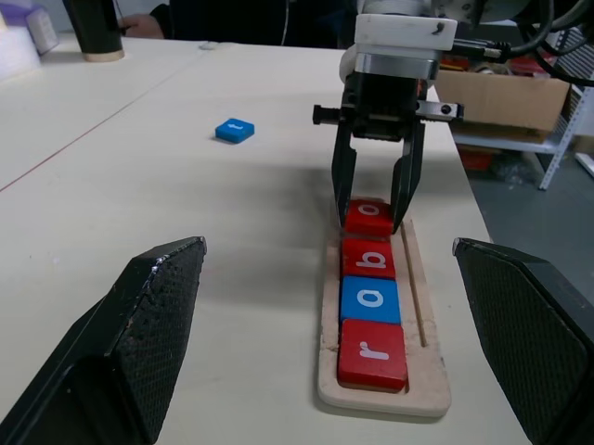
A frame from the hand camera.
Determine the distance from the spot at pixel (277, 398) to the spot at pixel (257, 293). Answer in millimeters.
=> 65
i need the depth for the spot at pixel (257, 293)
Answer in millimeters.
=> 216
hey which is further back, the spot at pixel (535, 342) or the spot at pixel (110, 70)
=> spot at pixel (110, 70)
What's the camera's distance to the spot at pixel (277, 398)? Answer in millimeters.
=> 167
Distance of the spot at pixel (47, 308) from the lens? Answer in millimeters.
=> 204
